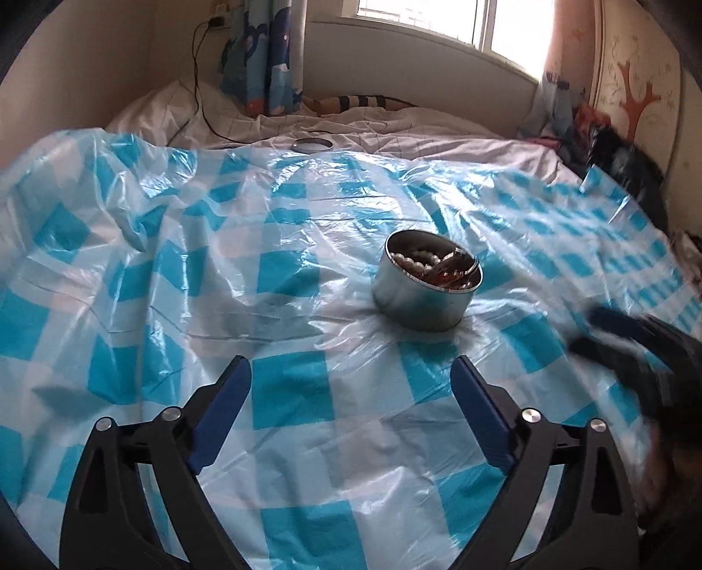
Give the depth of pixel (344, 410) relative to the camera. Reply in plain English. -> That's 164 mm.
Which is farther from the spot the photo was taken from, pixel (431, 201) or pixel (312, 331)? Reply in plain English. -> Pixel (431, 201), I'd say.
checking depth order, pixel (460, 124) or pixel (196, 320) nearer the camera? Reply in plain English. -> Pixel (196, 320) is closer.
